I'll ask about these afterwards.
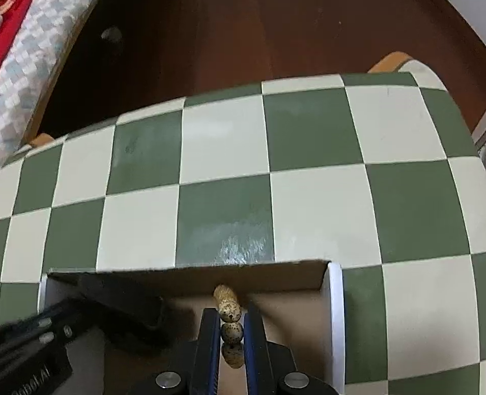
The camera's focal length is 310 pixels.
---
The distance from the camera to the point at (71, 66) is 120.7 centimetres.
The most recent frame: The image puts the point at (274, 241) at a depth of 22.6 centimetres.
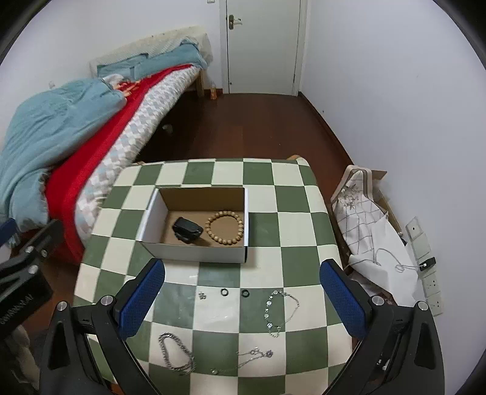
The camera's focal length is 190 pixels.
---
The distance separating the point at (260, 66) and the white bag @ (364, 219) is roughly 201.9 centimetres.
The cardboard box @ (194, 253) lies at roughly 30.2 centimetres from the camera.
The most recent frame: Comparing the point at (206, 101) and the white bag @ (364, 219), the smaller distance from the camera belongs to the white bag @ (364, 219).
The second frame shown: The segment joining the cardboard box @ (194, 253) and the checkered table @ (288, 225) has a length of 19.9 centimetres.
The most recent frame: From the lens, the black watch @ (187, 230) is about 31.5 centimetres away.
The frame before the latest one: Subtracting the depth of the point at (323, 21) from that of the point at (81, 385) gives -81.0 centimetres.
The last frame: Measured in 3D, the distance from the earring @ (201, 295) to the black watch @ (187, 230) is 11.7 centimetres.
